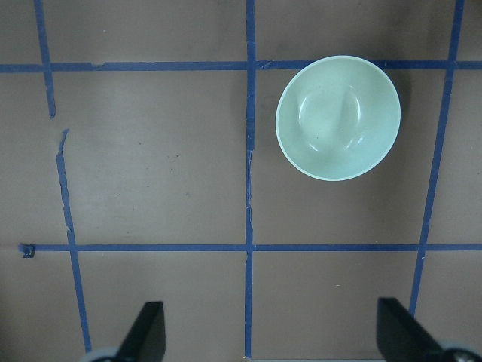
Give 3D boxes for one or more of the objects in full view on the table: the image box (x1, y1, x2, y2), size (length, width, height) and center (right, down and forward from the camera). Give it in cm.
- light green bowl: [276, 56, 401, 181]; [13.2, 12.9, 5.3]; [10.7, -7.3, 40.8] cm

